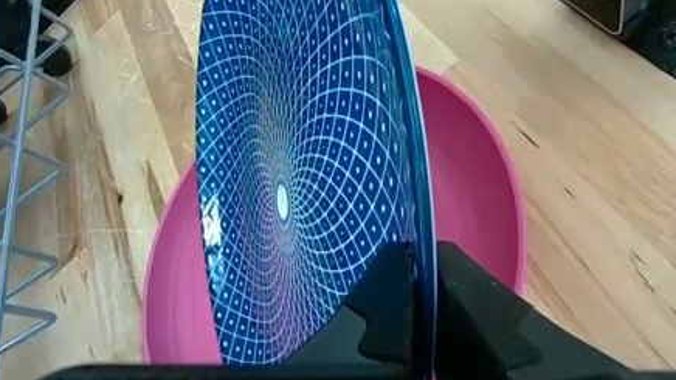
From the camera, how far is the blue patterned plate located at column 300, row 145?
17.8 cm
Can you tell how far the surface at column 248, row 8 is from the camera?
19.5 cm
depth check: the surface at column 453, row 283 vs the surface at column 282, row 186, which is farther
the surface at column 282, row 186
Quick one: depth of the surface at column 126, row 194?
35.1 cm
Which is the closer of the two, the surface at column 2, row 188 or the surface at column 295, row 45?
the surface at column 295, row 45
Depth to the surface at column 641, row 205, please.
18.5 cm
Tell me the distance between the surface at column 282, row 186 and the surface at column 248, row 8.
7.1 cm
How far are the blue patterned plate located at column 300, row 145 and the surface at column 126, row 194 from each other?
21.9 cm
